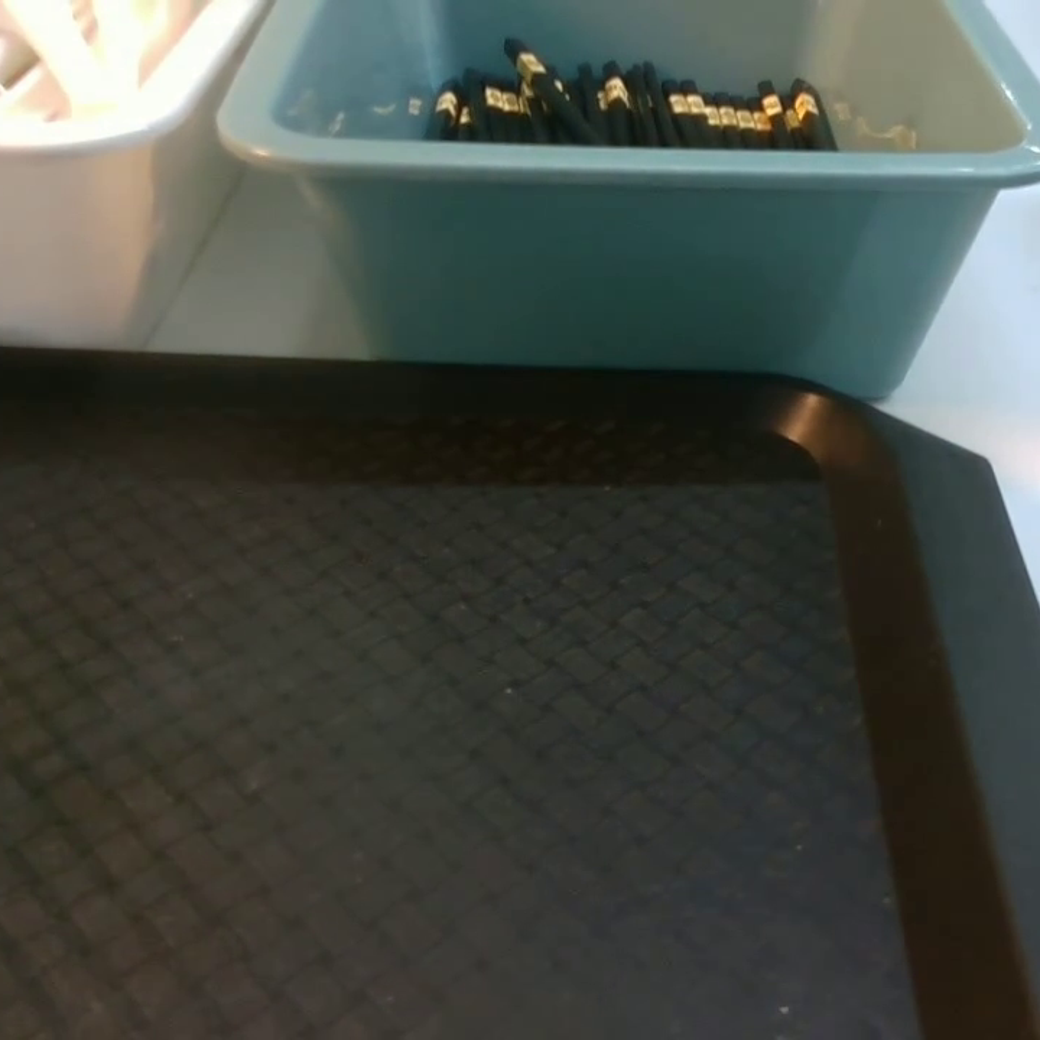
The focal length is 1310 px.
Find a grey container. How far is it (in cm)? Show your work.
Pixel: (611, 257)
Edges: (306, 198), (994, 198)
Span in pixels = 994 - 306 = 688 px
Actual span: about 18.9 cm
Depth = focal length * actual span / span in pixels = 1310 * 18.9 / 688 = 36.0 cm
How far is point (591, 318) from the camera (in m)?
0.399
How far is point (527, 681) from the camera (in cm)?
30.9
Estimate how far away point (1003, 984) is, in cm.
24.4
